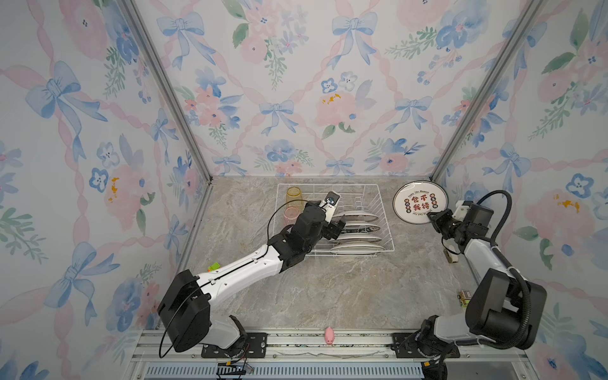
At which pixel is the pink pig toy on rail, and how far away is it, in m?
(329, 334), 0.767 m
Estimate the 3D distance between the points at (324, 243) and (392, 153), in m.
0.560
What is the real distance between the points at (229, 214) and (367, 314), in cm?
71.0
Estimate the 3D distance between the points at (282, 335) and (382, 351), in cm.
32.2
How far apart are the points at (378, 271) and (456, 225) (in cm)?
32.3
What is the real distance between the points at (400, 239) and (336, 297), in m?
0.378
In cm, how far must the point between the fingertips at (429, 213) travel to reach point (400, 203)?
11.7
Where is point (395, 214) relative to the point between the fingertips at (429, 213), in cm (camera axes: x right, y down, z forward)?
-11.2, 0.3, 4.5
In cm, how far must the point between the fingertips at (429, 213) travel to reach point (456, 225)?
14.8
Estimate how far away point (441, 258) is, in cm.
94.6
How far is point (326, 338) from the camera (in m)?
0.758
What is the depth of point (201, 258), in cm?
94.4
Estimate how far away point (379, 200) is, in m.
0.999
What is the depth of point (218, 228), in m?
1.040
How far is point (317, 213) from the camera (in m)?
0.585
